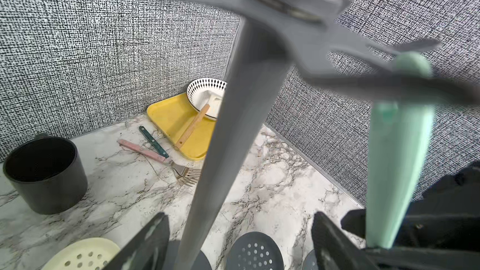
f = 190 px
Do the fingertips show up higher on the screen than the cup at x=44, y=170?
No.

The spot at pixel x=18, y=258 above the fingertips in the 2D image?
No.

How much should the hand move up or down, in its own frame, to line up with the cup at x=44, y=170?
You'd move 13.3 centimeters down.

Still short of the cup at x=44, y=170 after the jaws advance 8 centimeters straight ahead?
Yes

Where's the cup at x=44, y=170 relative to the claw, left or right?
Left, no doubt.

